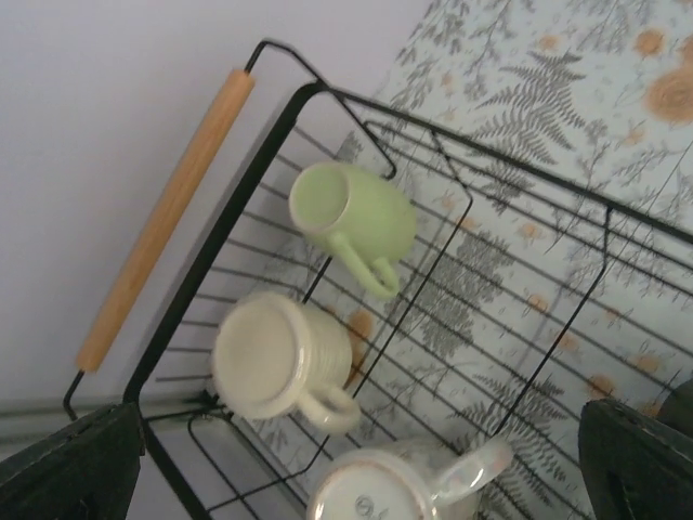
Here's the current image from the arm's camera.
Estimate the offset from the camera to the green mug in inches, expressed along x right, y forward, z up.
Answer: (0.1, 13.8, 1.4)
